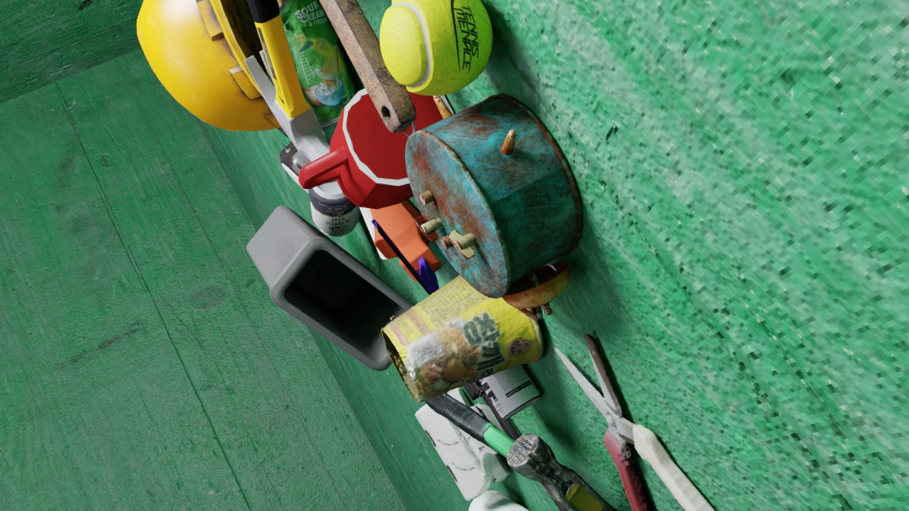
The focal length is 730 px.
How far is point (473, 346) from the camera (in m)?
0.55
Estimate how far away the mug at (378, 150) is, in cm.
56.6
